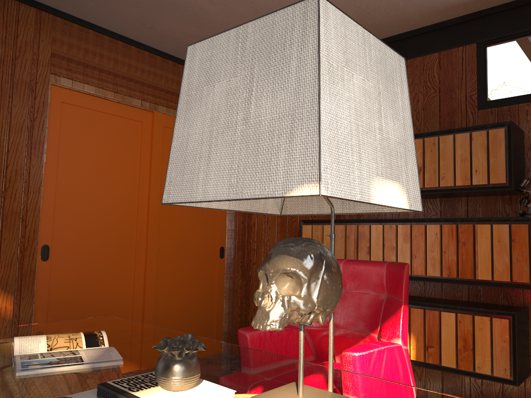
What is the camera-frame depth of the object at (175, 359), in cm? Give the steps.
Edge pixels: (179, 336), (179, 391)
Physical size parallel to the image plane ~ 12.5 cm
Size in the image = 391 - 336 = 55 px
Focal length ~ 460 px
Depth = focal length * physical size / size in the image = 460 * 12.5 / 55 = 104.5 cm
